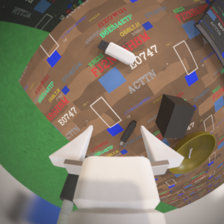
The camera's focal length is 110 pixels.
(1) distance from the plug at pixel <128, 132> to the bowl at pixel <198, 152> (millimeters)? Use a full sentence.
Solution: The direct distance between the plug at pixel <128, 132> and the bowl at pixel <198, 152> works out to 181 millimeters.
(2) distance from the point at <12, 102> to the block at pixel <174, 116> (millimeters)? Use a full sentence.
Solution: The direct distance between the point at <12, 102> and the block at pixel <174, 116> works out to 1488 millimeters.
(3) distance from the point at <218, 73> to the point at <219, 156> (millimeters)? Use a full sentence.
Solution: The direct distance between the point at <218, 73> and the point at <219, 156> works out to 276 millimeters.
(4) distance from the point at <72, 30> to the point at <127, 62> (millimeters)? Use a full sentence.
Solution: The direct distance between the point at <72, 30> and the point at <127, 62> works out to 93 millimeters.
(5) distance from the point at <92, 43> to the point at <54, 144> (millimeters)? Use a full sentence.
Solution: The direct distance between the point at <92, 43> and the point at <54, 144> works out to 1251 millimeters.
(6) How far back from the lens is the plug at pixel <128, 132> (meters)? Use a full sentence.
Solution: The distance between the lens and the plug at pixel <128, 132> is 0.166 meters.
